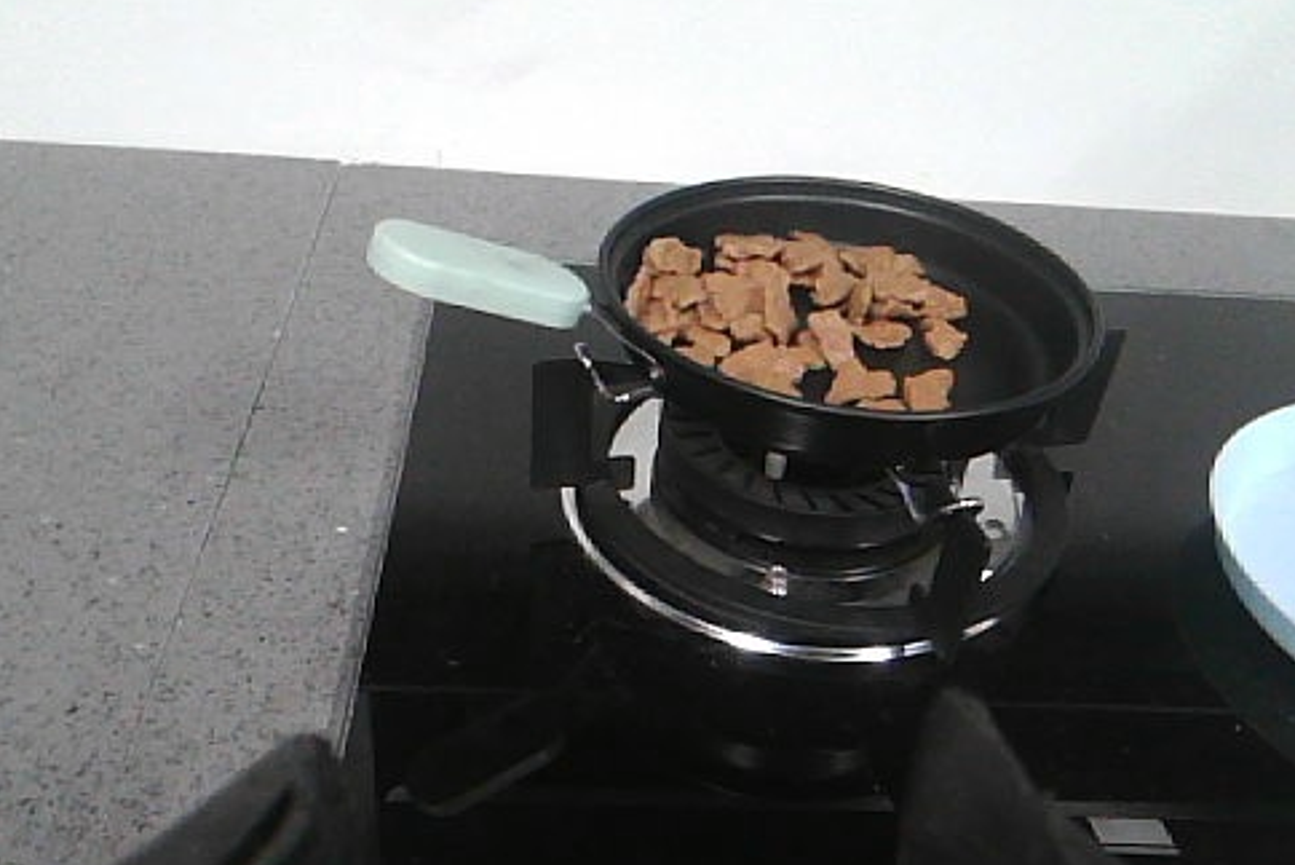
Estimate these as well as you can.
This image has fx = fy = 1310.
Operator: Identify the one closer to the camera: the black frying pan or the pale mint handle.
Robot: the pale mint handle
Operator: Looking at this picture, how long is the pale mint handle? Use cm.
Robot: 6.3cm
